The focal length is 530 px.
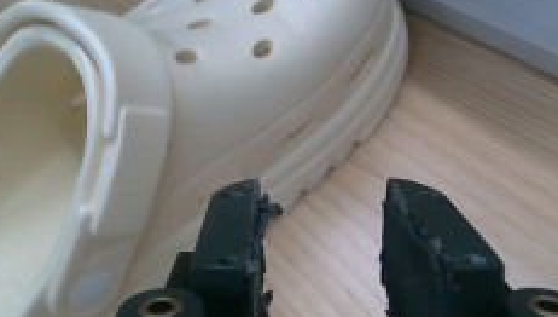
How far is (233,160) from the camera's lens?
180 mm

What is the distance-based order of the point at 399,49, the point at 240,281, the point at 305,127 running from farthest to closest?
the point at 399,49 → the point at 305,127 → the point at 240,281

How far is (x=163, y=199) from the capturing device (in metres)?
0.17

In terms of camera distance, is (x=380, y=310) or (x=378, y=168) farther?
(x=378, y=168)

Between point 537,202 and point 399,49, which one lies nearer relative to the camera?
point 537,202

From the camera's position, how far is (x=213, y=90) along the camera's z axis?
168mm

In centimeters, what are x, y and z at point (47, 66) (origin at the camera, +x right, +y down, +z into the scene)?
(-7.8, -3.1, 17.8)

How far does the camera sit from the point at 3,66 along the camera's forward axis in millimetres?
174

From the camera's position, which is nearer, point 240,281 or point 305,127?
point 240,281

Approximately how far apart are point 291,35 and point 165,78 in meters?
0.05

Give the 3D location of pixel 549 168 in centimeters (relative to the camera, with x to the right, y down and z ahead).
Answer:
(10.4, 0.4, 20.0)

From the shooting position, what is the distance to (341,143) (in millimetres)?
216

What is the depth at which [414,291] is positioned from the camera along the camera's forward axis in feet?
0.28

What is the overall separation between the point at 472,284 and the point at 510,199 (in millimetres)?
138

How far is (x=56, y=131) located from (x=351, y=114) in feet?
0.38

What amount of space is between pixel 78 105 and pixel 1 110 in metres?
0.03

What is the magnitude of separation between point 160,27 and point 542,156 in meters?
0.15

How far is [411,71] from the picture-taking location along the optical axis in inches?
9.57

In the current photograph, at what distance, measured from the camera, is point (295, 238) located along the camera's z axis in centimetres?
21.0

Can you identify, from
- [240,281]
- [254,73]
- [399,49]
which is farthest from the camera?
[399,49]

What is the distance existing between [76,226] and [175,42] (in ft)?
0.22

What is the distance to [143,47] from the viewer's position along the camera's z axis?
0.15 metres

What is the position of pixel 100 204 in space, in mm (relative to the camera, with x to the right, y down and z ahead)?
(-49, 13, 143)
